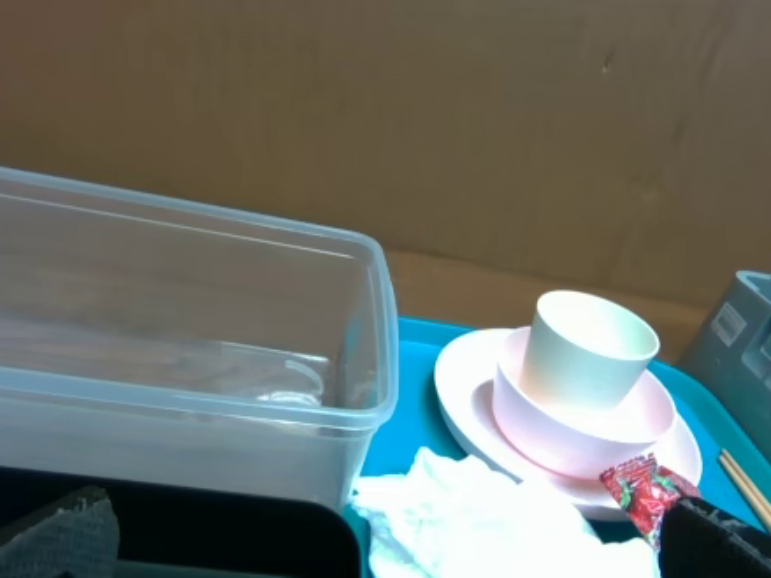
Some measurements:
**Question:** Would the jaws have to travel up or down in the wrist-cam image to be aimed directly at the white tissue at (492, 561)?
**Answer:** Down

